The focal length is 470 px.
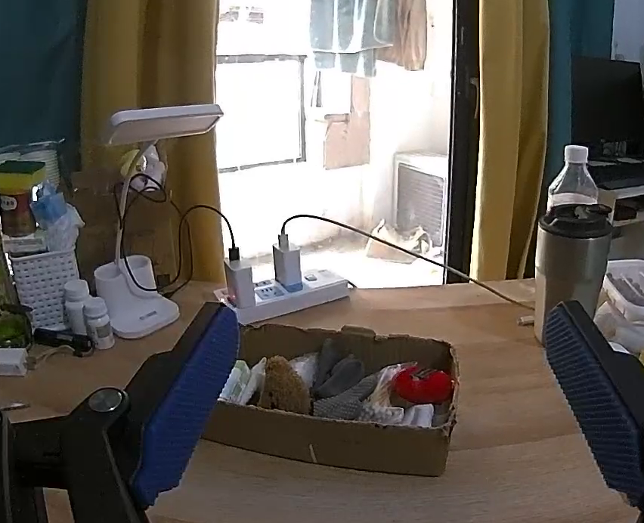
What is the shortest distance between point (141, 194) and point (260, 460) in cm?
38.5

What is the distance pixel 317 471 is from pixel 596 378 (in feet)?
1.140

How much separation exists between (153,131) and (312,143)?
1.681m

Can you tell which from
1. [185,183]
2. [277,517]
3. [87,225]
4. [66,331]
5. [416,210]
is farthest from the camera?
[416,210]

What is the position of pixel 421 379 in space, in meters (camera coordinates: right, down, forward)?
(0.082, 0.104, 0.388)

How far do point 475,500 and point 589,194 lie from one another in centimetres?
41.4

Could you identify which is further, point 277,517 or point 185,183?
point 185,183

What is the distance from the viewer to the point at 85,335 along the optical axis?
21.49 inches

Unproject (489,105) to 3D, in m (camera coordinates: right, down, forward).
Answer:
(0.408, -0.378, 1.041)

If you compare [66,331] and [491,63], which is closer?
[66,331]

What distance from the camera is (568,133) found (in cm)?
111.1

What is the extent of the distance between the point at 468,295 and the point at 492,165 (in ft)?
1.821

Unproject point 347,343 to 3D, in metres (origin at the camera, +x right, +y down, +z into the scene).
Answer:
(0.024, 0.084, 0.469)

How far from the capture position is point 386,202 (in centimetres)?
222.1

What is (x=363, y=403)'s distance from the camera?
384 millimetres

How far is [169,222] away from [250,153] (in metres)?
1.569

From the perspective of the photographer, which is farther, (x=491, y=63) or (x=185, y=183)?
(x=491, y=63)

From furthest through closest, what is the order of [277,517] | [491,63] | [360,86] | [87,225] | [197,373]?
[360,86] > [491,63] > [87,225] > [277,517] > [197,373]

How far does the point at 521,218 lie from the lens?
1175 mm

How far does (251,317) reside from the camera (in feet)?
2.047

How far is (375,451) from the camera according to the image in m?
0.360

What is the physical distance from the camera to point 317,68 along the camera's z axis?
188.8 cm

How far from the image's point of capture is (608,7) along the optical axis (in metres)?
1.294
